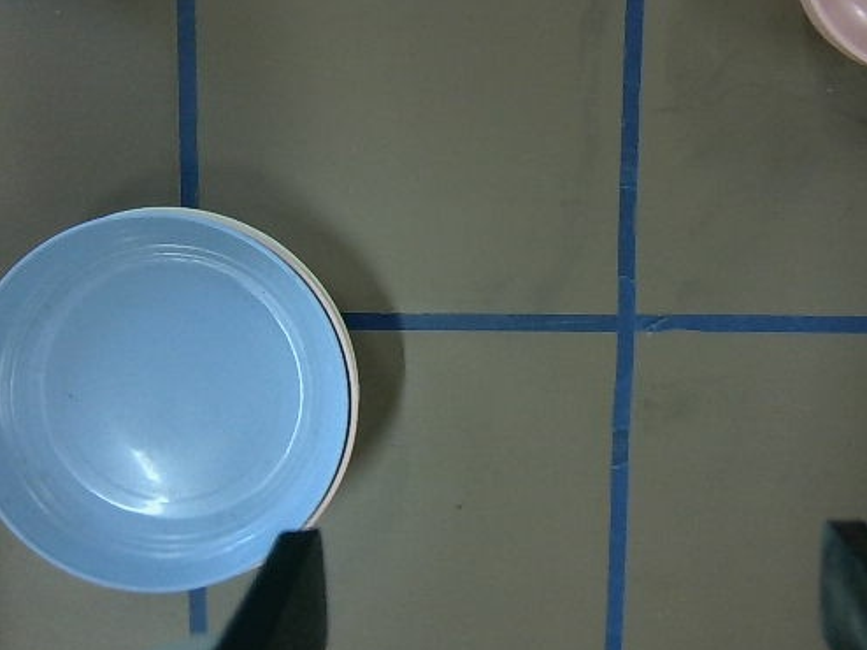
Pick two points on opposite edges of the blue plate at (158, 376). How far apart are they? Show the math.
Physical size ≈ 20.6 cm
Opposite edges: (19, 536), (290, 265)
Size in pixels = √((290 - 19)² + (536 - 265)²) = 383 px
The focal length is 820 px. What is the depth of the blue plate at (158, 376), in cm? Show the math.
Depth = focal length · physical size / size in pixels = 820 · 20.6 / 383 = 44.1 cm
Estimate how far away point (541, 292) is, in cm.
46.0
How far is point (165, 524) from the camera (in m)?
0.47
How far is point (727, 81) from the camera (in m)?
0.45
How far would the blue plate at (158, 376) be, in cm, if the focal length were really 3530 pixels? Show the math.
Depth = focal length · physical size / size in pixels = 3530 · 20.6 / 383 = 189.9 cm
